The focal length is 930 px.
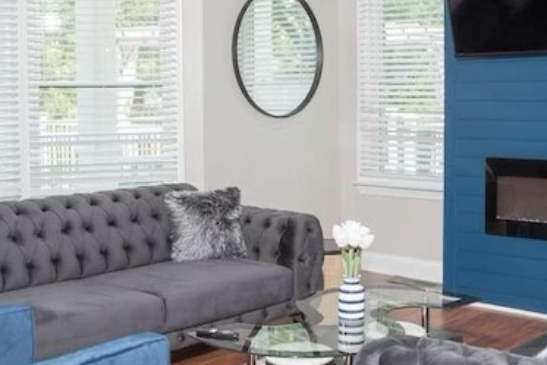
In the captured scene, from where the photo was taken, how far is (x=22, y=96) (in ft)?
18.5

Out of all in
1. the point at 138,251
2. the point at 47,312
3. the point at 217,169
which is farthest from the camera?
the point at 217,169

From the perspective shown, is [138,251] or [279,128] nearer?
[138,251]

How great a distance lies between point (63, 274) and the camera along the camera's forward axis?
4747 millimetres

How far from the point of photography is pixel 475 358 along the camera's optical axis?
2392mm

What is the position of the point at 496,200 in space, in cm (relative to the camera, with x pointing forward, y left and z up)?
(578, -139, -11)

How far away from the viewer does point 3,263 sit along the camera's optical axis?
14.8 ft

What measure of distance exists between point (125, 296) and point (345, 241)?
120cm

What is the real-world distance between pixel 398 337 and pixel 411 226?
13.5 feet

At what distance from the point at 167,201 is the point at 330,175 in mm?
2029

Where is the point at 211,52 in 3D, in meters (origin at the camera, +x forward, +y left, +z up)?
(6.05, 0.40, 0.85)

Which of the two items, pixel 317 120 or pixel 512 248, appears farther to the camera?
pixel 317 120

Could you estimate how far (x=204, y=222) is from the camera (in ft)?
17.0

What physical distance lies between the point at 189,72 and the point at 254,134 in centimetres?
66

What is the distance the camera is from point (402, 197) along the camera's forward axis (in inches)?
264

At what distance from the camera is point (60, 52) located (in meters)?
5.77

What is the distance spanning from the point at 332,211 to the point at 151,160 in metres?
1.62

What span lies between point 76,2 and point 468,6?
241cm

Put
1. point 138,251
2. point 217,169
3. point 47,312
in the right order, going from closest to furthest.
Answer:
point 47,312
point 138,251
point 217,169

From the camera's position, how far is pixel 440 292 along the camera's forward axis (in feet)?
14.6

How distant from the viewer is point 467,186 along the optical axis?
5908 millimetres

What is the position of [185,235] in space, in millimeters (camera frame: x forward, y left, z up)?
(5178, 484, -290)

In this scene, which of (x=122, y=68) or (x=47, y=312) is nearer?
(x=47, y=312)
